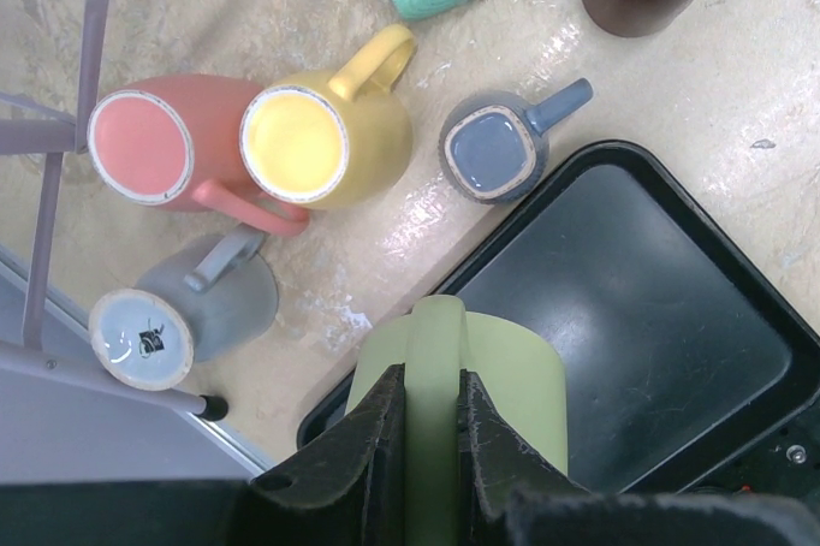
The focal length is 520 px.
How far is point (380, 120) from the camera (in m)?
0.284
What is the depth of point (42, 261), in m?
0.302
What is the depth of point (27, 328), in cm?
28.5
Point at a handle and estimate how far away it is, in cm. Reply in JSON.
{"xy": [378, 63], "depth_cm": 27.0}
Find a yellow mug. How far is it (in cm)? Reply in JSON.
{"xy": [325, 138], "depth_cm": 25.0}
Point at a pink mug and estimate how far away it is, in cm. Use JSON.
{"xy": [162, 137], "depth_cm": 25.8}
